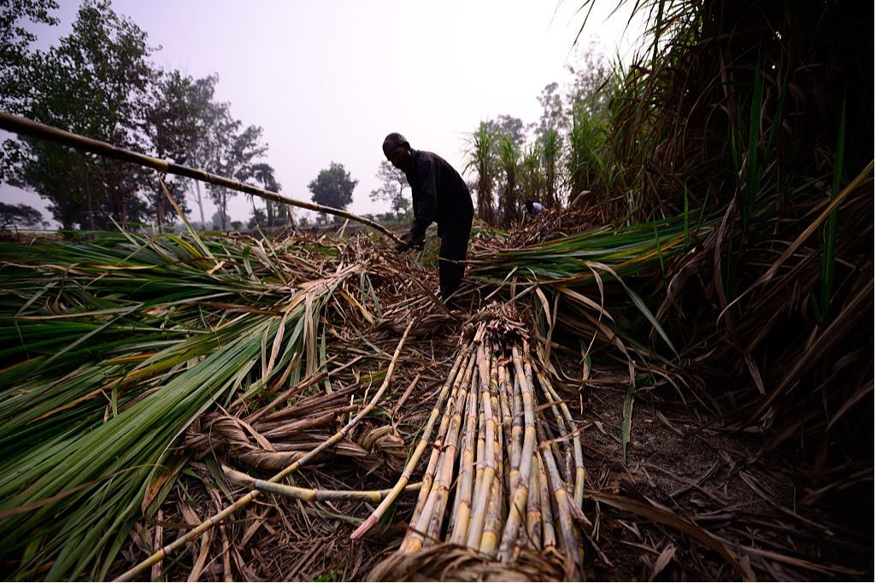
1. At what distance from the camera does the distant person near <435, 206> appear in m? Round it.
2.9 metres
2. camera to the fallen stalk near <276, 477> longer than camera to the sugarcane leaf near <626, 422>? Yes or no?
no
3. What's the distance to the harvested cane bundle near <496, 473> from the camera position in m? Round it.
1.1 metres
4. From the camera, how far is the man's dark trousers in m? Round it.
3.1 metres
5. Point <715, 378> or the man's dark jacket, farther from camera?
the man's dark jacket
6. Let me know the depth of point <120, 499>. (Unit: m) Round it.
1.3 metres
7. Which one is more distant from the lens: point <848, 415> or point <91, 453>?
point <91, 453>
